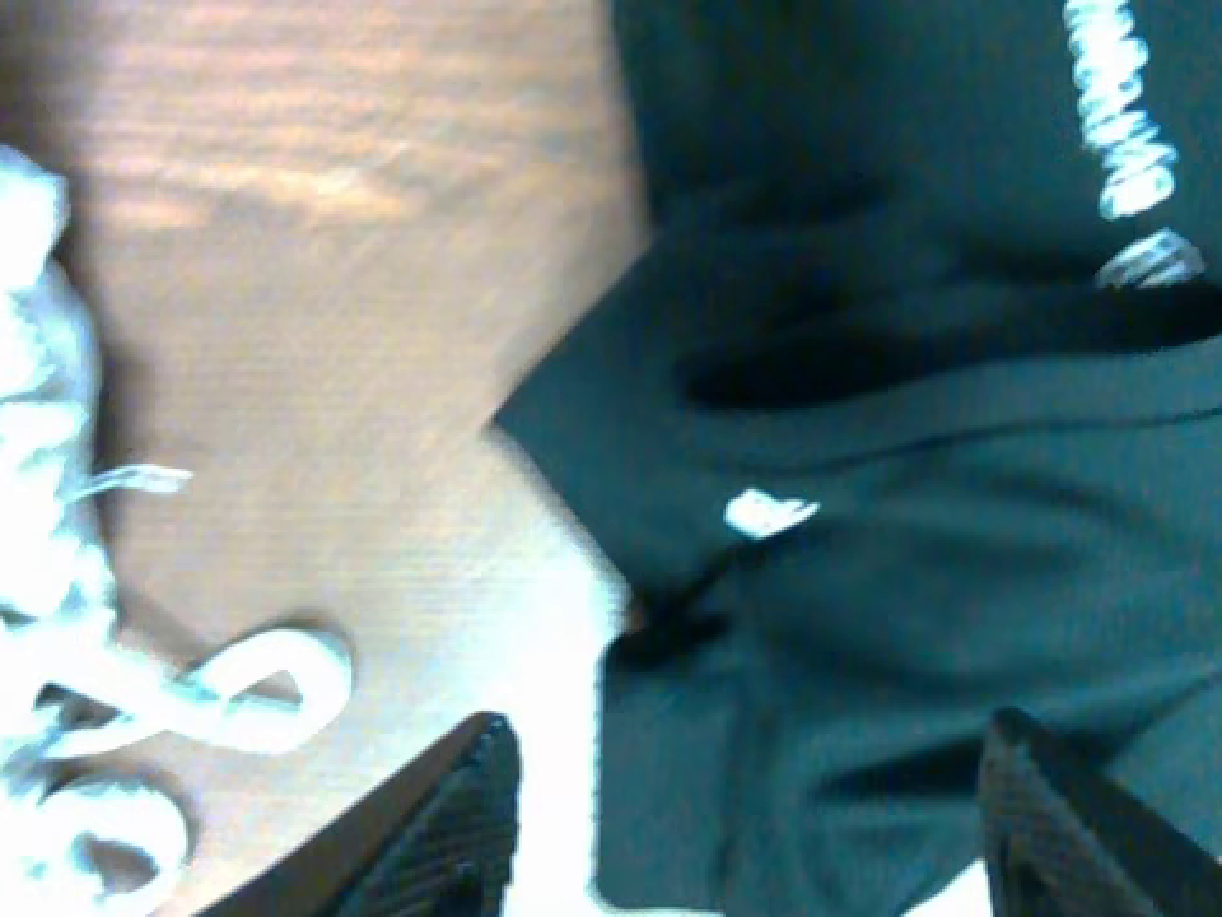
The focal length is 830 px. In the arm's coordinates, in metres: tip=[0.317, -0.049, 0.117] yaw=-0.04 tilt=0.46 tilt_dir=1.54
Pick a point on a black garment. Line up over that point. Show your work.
Black garment: pixel (1118, 548)
Spot straight below the gripper: (729, 593)
Error right in the picture ~ 0.097 m
Error up in the picture ~ 0.013 m
Picture right, in the arm's axes = (cos(yaw), sin(yaw)) = (cos(-0.04), sin(-0.04)) = (0.999, -0.040)
Picture up, in the arm's axes = (-sin(yaw), cos(yaw)) = (0.040, 0.999)
Move = error right * picture right + error up * picture up = 0.097 * (0.999, -0.040) + 0.013 * (0.040, 0.999) = (0.097, 0.009) m
Goal = tip + move = (0.317, -0.049) + (0.097, 0.009) = (0.414, -0.040) m
Length of the move = sqrt(0.097**2 + 0.009**2) = 0.097 m
Lined up to begin with (within 0.02 m)? 0.097 >= 0.02, so no
